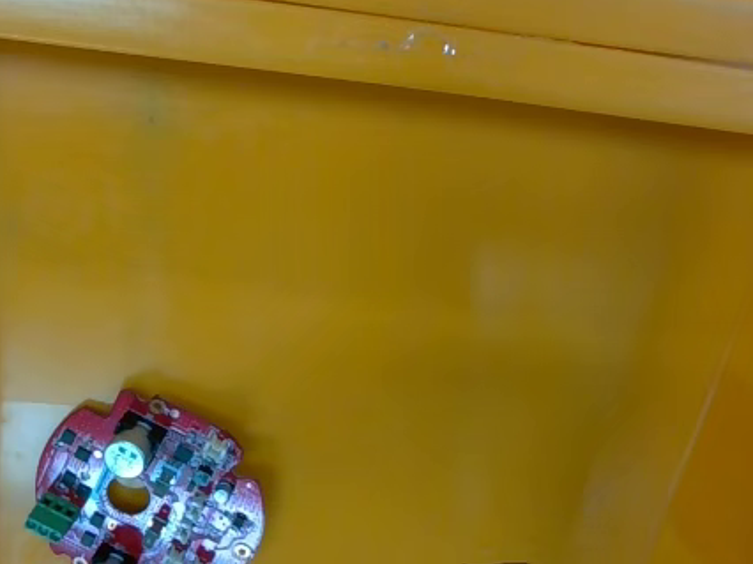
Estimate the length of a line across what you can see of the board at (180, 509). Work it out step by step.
Real size ≈ 9.2 cm
Opposite edges: (43, 452), (261, 543)
Size in the image = sqrt((261 - 43)^2 + (543 - 452)^2) = 236 px
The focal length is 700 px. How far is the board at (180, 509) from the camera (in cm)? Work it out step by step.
Depth = focal length * real size / size in the image = 700 * 9.2 / 236 = 27.3 cm
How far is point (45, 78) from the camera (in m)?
0.220
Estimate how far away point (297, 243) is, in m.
0.243
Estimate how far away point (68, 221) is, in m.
0.237
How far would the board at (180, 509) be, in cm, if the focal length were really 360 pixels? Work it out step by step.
Depth = focal length * real size / size in the image = 360 * 9.2 / 236 = 14.0 cm
